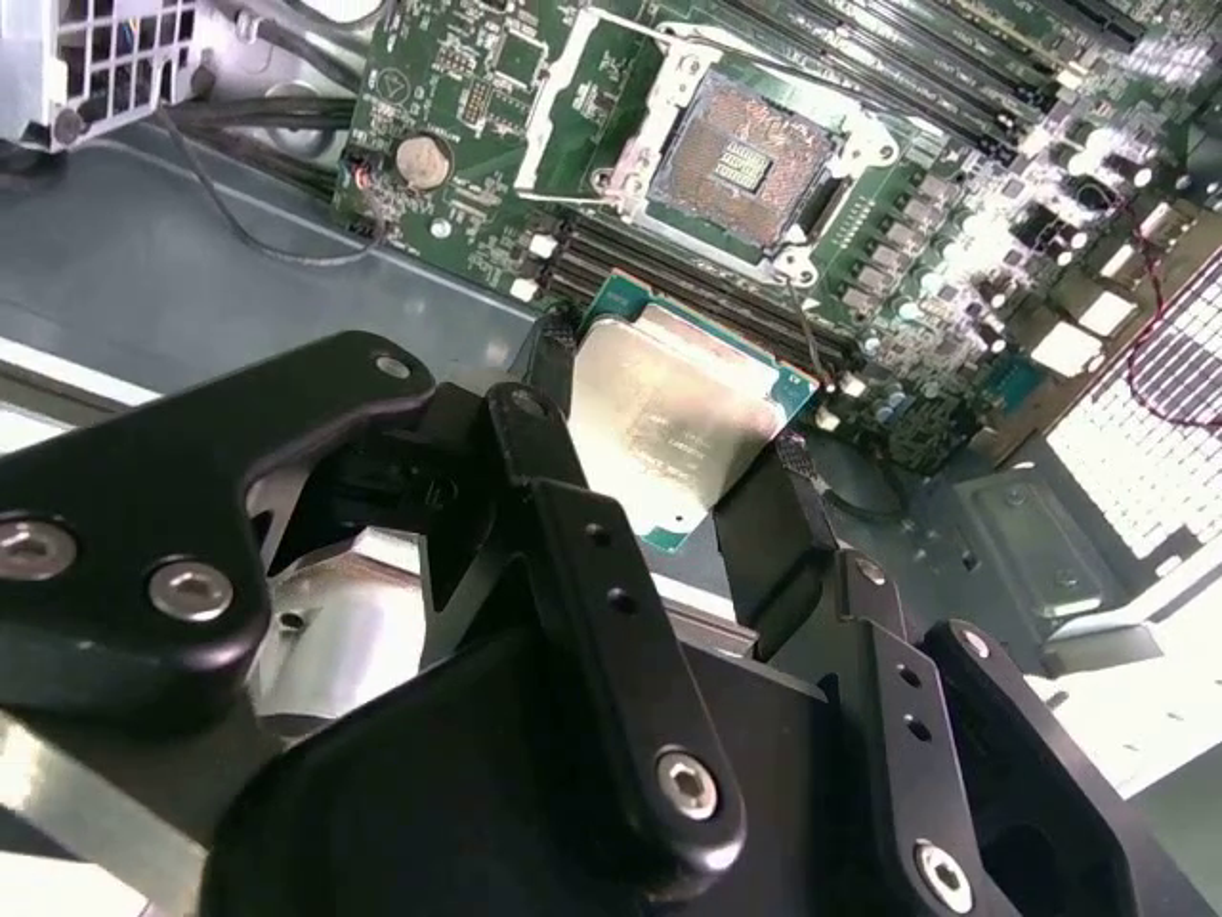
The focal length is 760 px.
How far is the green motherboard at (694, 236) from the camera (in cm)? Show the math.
Real span ≈ 29.1 cm
Edge pixels: (390, 236), (1108, 236)
Span in pixels = 1108 − 390 = 718 px
Distance from the camera = focal length × real span / span in pixels = 760 × 29.1 / 718 = 30.8 cm
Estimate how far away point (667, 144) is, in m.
0.285
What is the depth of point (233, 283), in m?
0.253
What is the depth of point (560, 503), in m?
0.089
